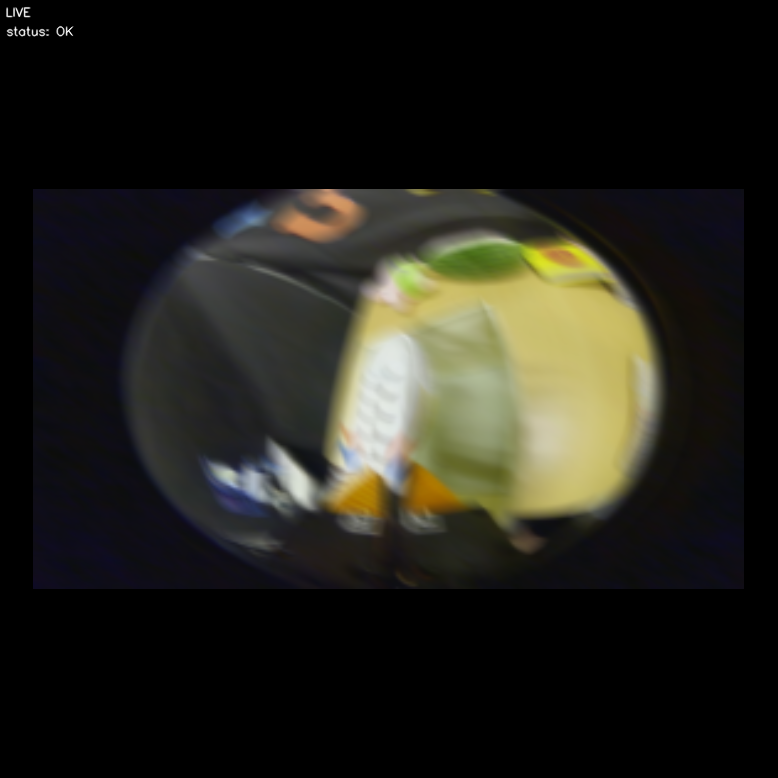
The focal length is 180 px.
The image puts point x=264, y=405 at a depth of 0.791 m.
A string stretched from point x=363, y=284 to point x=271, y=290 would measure 0.459 m.
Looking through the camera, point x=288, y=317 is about 0.702 m away.
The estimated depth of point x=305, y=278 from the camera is 0.591 m.
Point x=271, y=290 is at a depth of 0.561 m.
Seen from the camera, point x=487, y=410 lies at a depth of 0.279 m.
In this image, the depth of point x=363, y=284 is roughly 0.665 m.
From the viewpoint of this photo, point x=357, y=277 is 0.614 m away.
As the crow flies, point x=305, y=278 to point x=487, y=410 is 0.917 m.
